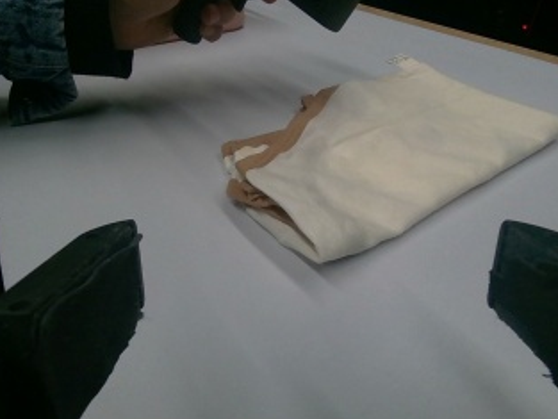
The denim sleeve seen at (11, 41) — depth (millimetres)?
255 millimetres

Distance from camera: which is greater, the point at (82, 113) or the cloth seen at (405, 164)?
The point at (82, 113)

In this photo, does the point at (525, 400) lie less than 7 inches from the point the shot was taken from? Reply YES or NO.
YES

